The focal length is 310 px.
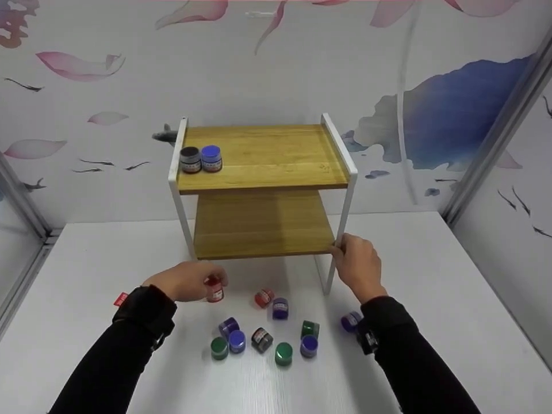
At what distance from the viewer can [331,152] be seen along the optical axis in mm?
564

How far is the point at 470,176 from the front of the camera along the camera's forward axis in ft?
2.812

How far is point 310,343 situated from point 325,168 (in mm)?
349

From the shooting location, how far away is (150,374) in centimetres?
57.2

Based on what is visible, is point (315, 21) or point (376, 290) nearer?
point (376, 290)

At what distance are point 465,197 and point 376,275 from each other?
0.541 metres

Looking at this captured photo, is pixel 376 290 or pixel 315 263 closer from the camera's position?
pixel 376 290

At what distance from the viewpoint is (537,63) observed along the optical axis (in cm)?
66.1

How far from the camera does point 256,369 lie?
59.9 cm

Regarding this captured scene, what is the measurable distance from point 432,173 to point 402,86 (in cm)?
29.7

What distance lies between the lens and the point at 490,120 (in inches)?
30.11

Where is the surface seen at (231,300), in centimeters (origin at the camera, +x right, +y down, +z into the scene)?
(-10.2, 21.6, 70.1)

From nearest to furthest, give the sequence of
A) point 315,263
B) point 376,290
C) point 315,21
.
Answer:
1. point 376,290
2. point 315,21
3. point 315,263

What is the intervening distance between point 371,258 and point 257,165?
25.5 cm

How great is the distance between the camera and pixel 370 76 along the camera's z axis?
662mm

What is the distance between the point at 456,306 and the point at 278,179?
0.524 metres

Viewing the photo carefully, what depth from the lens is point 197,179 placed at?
1.609ft

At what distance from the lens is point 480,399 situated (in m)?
0.583

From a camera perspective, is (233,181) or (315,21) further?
(315,21)

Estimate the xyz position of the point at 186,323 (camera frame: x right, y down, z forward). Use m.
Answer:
(-0.196, 0.254, 0.657)

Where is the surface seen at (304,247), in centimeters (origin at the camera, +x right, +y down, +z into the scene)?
(5.6, 8.2, 62.3)

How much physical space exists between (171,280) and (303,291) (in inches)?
15.04

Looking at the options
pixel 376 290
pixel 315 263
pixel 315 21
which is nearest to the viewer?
pixel 376 290
